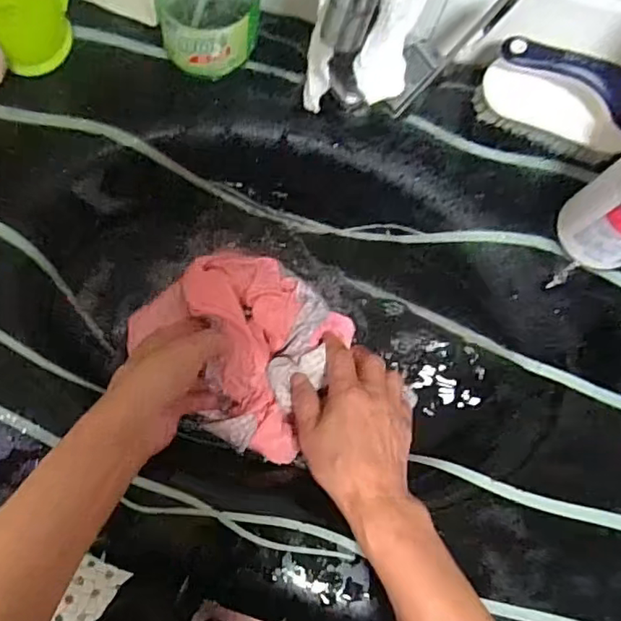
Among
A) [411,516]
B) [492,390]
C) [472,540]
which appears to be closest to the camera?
[411,516]

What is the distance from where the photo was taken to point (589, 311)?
551mm

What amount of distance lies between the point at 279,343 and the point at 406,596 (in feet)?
0.744

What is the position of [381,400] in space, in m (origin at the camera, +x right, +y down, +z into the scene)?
(0.052, 0.076, 0.472)

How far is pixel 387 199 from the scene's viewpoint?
575mm

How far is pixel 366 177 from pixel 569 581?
38.1cm

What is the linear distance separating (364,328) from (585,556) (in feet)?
0.830

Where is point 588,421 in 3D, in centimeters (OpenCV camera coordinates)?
(22.3, 9.9, 52.7)

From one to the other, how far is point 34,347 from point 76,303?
56mm

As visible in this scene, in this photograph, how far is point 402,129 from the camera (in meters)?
0.556

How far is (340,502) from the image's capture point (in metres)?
0.415

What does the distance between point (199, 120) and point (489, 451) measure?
0.395 meters

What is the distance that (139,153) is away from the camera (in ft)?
1.803

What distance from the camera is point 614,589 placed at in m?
0.478

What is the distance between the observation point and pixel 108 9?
0.558 meters

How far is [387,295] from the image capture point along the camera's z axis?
0.576 meters

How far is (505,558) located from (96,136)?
1.670 feet

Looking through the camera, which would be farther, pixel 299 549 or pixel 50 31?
pixel 50 31

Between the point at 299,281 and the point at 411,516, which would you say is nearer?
the point at 411,516

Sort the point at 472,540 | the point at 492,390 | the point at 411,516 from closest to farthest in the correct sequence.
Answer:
the point at 411,516
the point at 472,540
the point at 492,390

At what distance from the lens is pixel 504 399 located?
530 mm

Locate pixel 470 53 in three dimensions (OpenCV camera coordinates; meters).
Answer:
(0.127, -0.212, 0.575)
